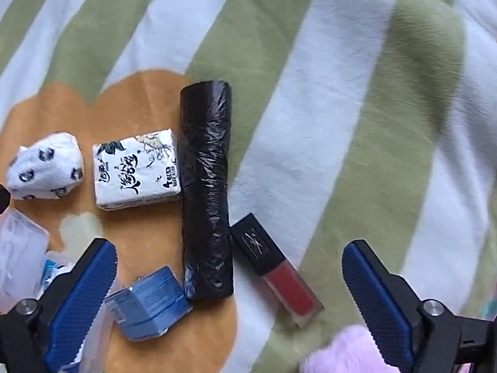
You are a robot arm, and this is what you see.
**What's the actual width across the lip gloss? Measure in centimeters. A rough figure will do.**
2 centimeters

